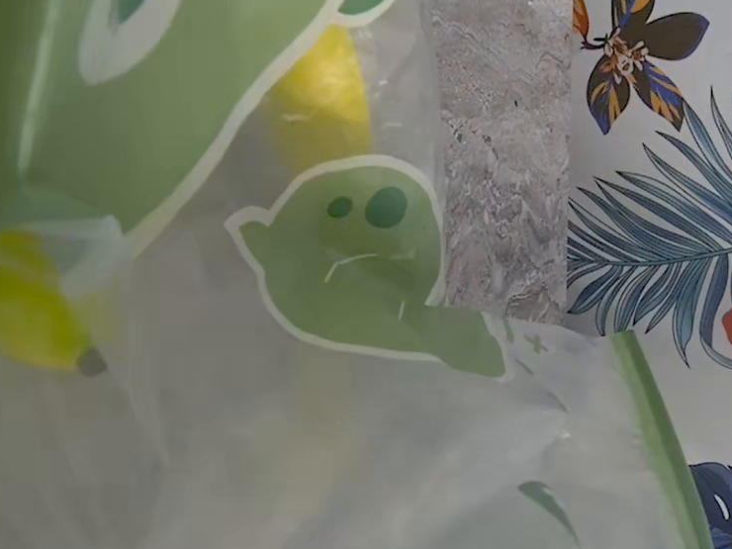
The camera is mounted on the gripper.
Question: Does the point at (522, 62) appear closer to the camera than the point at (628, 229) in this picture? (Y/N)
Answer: Y

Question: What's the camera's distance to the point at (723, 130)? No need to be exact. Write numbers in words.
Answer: five hundred thirteen millimetres

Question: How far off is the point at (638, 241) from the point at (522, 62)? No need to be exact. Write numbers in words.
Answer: two hundred thirty-six millimetres

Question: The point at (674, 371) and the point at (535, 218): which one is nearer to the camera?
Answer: the point at (535, 218)

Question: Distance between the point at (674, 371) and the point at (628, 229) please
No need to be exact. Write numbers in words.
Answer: one hundred forty-two millimetres

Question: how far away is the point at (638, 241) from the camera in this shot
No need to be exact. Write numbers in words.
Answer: five hundred ninety millimetres

